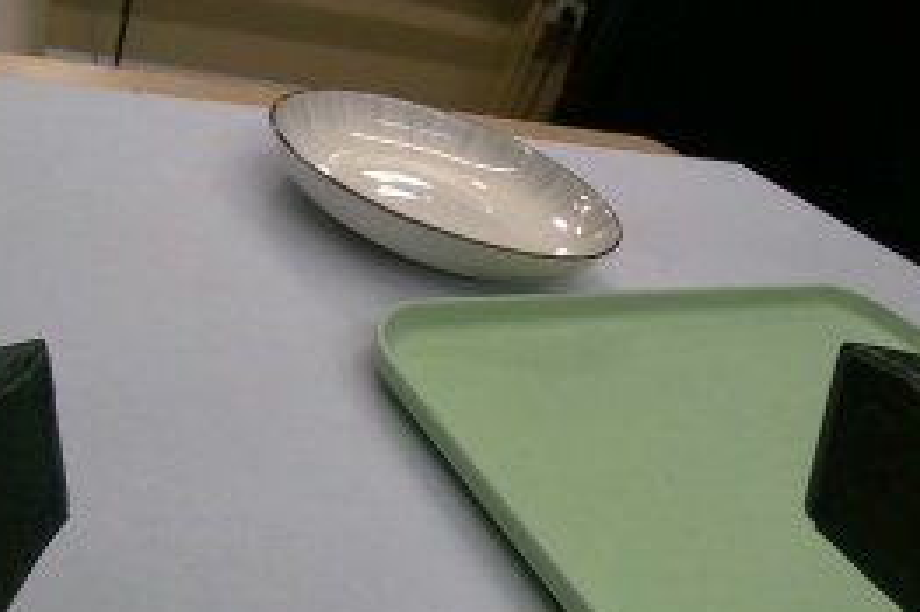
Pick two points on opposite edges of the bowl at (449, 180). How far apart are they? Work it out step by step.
True size ≈ 17.3 cm
Edge pixels: (270, 111), (592, 257)
Size in pixels = √((592 − 270)² + (257 − 111)²) = 354 px
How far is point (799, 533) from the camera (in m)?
0.262
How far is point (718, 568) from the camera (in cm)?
23.5
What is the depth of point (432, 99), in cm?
197.2
